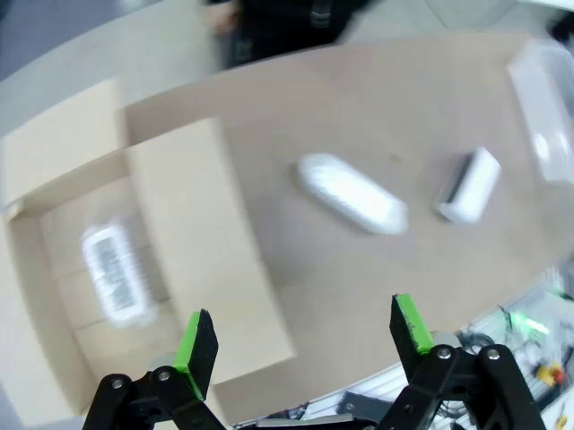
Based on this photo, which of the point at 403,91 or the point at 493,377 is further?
the point at 403,91

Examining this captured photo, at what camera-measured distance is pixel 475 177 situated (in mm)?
476

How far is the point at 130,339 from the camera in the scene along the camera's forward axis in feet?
1.588

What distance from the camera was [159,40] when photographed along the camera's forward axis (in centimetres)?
138.1

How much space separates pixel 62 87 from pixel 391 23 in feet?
6.017

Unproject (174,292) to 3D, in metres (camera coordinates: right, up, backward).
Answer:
(-0.144, -0.097, -0.396)

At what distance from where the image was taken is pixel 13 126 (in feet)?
4.191

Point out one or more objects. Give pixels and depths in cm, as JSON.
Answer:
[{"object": "boxed clock", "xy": [115, 273], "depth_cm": 43.9}]

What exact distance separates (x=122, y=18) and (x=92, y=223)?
1.516 meters

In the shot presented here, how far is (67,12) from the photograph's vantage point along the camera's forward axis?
1336mm

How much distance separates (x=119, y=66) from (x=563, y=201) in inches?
72.60

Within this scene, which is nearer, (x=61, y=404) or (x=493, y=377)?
(x=493, y=377)

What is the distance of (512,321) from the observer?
0.694 m

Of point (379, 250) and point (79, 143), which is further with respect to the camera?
point (379, 250)

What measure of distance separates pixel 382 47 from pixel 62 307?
2.522 ft

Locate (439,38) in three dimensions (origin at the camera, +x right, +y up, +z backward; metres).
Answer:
(0.326, 0.379, -0.560)

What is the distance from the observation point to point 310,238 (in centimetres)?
52.1

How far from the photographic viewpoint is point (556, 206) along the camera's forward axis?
1.877 ft
